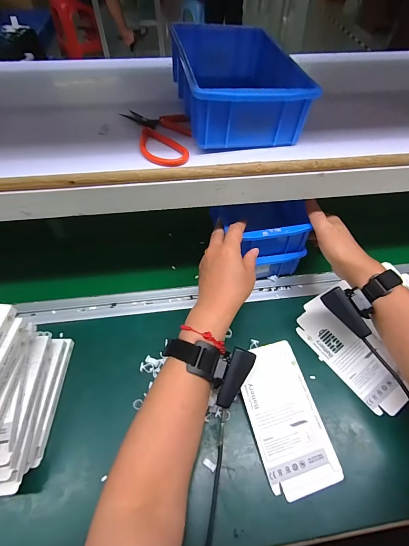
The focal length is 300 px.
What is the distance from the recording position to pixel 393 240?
1.255 m

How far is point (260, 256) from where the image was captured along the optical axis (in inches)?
18.01

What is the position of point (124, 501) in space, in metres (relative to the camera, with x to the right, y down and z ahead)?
(-0.070, 0.202, 0.274)

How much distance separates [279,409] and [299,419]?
2.7cm

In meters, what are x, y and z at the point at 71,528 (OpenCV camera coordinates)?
(-0.143, 0.277, 0.338)

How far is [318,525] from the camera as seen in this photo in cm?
32.5

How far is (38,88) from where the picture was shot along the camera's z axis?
0.503 meters

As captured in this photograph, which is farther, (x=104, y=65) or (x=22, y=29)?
(x=22, y=29)

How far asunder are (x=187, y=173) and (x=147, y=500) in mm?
319

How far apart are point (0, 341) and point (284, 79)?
43.8 centimetres

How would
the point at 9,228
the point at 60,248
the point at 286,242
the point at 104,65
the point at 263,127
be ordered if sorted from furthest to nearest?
1. the point at 60,248
2. the point at 9,228
3. the point at 104,65
4. the point at 286,242
5. the point at 263,127

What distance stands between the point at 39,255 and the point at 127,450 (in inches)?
22.40

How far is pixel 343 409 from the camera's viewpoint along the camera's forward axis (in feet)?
1.287

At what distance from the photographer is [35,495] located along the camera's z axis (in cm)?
35.0

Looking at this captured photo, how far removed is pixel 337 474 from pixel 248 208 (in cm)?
39.2

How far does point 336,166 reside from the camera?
0.340m

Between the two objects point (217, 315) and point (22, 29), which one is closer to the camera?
point (217, 315)

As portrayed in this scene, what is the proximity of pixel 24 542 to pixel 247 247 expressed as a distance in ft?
1.382

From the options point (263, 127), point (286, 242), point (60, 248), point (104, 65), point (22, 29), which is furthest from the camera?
point (22, 29)

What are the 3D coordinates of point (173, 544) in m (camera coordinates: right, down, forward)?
(-0.027, 0.245, 0.277)

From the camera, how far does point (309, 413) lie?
380mm

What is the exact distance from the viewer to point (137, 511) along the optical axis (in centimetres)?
27.0
